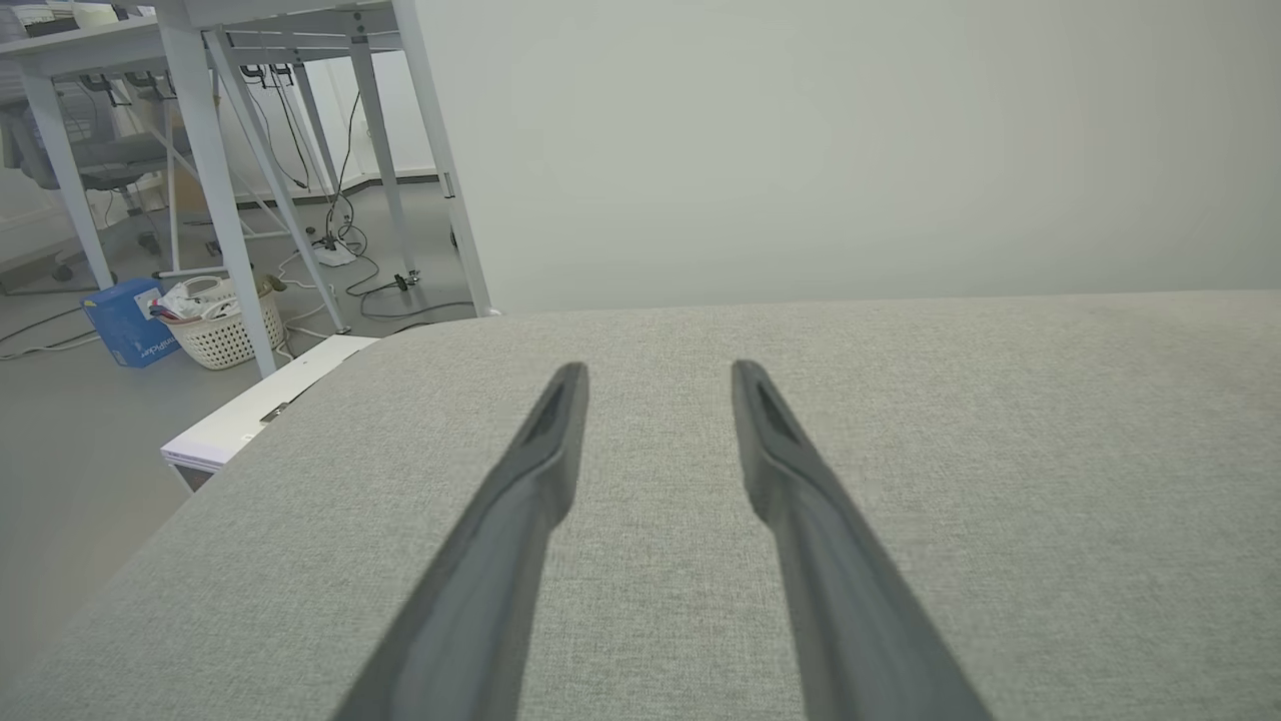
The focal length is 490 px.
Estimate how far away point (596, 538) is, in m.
0.25
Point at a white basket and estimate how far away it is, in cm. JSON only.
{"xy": [215, 325], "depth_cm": 115.8}
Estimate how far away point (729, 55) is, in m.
0.56
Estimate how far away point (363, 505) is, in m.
0.28
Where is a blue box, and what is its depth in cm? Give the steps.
Location: (125, 320)
Edge pixels: (116, 284), (154, 362)
Size in the image = √((154 - 116)² + (362 - 284)²) = 87 px
Real size ≈ 22.5 cm
Depth = focal length · real size / size in the image = 490 · 22.5 / 87 = 126.7 cm
